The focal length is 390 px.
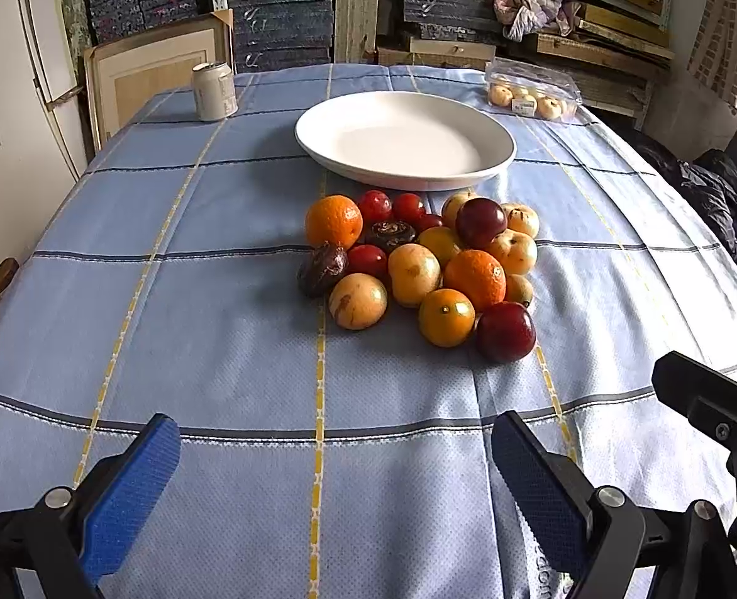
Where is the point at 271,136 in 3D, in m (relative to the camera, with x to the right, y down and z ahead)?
(-0.126, -0.219, 0.473)

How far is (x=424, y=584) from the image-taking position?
15.7 cm

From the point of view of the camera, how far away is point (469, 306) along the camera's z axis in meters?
0.247

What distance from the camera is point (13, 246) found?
2.968 ft

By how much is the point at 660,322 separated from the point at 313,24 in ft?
4.865

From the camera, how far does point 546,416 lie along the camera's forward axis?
0.226 m

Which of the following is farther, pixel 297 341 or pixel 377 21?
pixel 377 21

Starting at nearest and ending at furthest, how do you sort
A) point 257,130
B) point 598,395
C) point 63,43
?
point 598,395 → point 257,130 → point 63,43

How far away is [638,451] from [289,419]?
23.9 centimetres

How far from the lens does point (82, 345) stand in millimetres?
241

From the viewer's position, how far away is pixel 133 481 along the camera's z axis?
0.240 feet

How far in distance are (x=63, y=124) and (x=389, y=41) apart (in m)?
1.386

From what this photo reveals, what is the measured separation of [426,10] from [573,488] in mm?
1577

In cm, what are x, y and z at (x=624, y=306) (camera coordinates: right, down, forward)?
(23.2, 0.5, 29.4)

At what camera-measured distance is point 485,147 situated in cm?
44.2

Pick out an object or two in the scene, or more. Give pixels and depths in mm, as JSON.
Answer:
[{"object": "drink can", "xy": [214, 90], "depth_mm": 478}, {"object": "white plate", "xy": [405, 138], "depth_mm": 460}]

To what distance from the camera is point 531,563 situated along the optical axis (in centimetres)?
16.1

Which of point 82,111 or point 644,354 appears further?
point 82,111
